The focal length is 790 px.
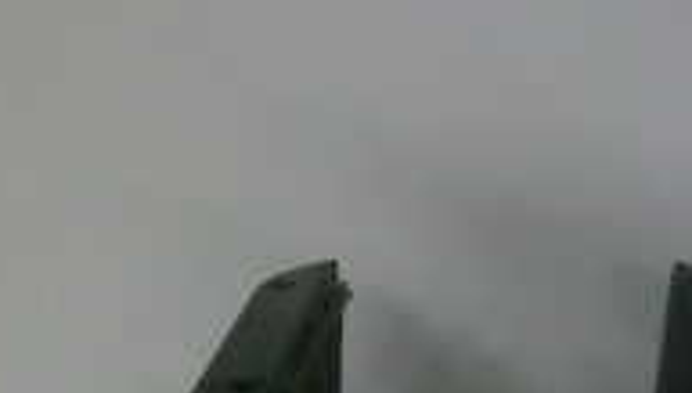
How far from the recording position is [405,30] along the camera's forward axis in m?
0.16

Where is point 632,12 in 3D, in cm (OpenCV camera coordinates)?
(5.7, -3.6, 15.5)

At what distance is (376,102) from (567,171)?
0.130 ft

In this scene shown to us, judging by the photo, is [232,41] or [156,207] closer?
[156,207]

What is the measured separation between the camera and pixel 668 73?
0.474 ft

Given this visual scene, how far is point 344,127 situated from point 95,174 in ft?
0.16

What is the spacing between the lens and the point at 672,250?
0.12 meters

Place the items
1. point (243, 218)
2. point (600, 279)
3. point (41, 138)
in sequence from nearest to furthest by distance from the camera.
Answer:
point (600, 279)
point (243, 218)
point (41, 138)

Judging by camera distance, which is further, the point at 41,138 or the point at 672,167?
the point at 41,138

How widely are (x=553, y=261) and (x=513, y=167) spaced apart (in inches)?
0.81

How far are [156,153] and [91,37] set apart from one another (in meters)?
0.04

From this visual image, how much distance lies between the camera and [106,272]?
0.14 meters

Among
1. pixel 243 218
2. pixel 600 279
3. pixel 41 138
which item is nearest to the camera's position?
pixel 600 279

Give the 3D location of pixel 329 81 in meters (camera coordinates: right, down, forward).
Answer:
(-0.003, -0.022, 0.160)

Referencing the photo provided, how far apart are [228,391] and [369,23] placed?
11.1 centimetres

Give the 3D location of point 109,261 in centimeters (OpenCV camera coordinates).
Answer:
(-4.2, 1.2, 14.5)

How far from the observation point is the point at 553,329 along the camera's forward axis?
120 mm

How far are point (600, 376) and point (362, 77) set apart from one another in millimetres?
76

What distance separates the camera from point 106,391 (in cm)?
13.0

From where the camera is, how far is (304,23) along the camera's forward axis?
171 millimetres

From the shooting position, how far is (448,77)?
0.15 meters

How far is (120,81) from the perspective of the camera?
17.1cm
